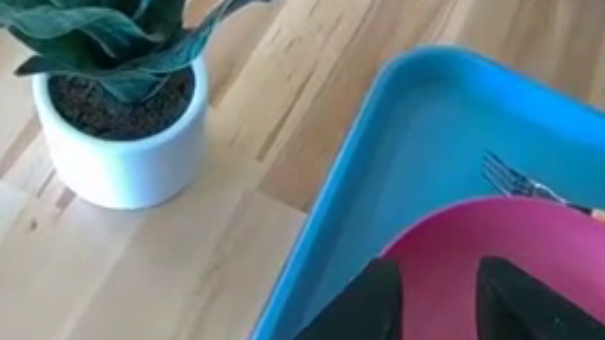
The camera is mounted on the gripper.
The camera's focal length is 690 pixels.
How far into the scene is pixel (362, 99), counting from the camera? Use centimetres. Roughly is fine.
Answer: Around 52 centimetres.
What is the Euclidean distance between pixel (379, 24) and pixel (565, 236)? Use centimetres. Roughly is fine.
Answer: Roughly 23 centimetres.
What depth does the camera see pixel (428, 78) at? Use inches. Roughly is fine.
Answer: It's 21 inches away.
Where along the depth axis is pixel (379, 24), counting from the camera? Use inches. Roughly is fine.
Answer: About 22 inches.
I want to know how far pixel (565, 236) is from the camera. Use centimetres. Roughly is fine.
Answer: The depth is 46 centimetres.
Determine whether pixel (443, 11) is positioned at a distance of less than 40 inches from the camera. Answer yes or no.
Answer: Yes.
